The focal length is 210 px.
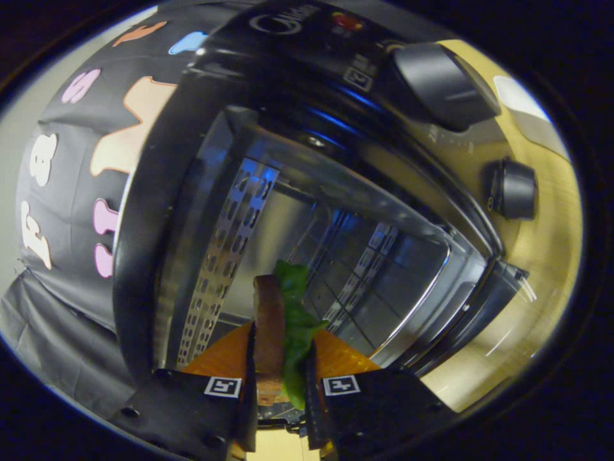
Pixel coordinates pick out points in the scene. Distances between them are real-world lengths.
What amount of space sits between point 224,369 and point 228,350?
0.017 m

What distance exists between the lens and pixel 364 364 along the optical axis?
75mm

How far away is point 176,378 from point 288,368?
5.3 centimetres

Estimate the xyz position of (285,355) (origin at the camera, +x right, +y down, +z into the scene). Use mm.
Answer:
(-8, 70, 86)

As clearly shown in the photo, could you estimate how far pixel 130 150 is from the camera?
36.5 cm

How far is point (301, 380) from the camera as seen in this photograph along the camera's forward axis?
76 mm

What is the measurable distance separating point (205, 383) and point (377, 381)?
0.213ft

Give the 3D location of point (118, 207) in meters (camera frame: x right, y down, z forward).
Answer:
(-0.507, -0.083, 0.398)

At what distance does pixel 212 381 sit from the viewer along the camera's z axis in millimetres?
52

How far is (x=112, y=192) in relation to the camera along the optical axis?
1.242 feet

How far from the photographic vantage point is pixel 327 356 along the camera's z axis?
8.4 centimetres

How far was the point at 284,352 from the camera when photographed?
0.086 m

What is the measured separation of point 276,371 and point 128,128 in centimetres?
66.4

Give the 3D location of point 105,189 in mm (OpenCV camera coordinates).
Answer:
(-547, -144, 365)

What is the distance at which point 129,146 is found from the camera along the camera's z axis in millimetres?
361

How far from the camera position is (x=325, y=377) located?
2.60 inches
